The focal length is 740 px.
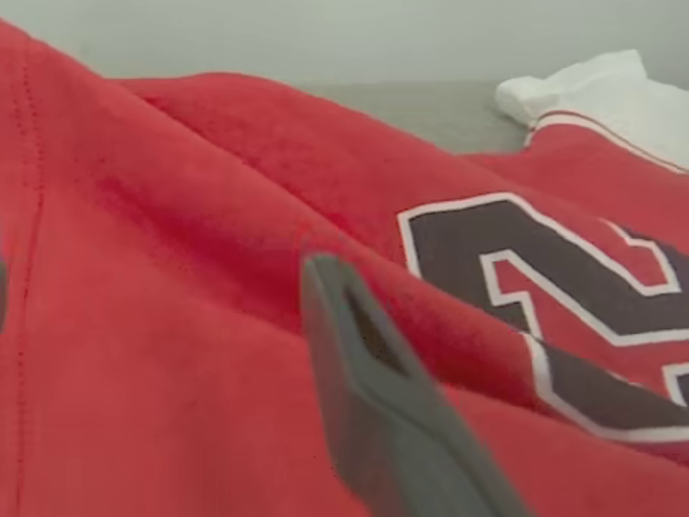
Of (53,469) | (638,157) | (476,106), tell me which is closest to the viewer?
(53,469)

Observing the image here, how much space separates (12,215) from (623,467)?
157 millimetres

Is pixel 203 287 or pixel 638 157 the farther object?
pixel 638 157

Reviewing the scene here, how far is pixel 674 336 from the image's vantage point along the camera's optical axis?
20.6 cm

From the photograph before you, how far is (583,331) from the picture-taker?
20.2 centimetres

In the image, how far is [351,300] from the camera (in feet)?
0.329

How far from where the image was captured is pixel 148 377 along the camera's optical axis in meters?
0.158

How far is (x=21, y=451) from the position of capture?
0.451 feet

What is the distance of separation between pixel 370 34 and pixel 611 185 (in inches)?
9.46

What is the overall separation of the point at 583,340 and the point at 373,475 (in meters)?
0.128

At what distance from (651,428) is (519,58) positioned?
41.3cm

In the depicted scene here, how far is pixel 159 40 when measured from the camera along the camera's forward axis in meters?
0.423

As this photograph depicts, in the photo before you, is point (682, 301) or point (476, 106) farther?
point (476, 106)

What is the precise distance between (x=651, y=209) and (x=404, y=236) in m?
0.105

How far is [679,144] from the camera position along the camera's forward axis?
331 millimetres

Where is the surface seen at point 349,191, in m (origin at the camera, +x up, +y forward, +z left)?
(0.020, 0.220, -0.001)

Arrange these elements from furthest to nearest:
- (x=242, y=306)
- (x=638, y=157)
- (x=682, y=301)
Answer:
(x=638, y=157) > (x=682, y=301) > (x=242, y=306)

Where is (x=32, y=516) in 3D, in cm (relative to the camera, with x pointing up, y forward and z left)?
(-4.9, 12.7, 5.7)

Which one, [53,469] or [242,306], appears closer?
[53,469]

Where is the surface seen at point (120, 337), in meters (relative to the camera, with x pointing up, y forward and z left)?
(-0.019, 0.165, 0.052)

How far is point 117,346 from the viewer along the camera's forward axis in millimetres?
163

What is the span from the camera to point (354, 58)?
1.604 feet

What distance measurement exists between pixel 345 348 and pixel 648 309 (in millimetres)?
140
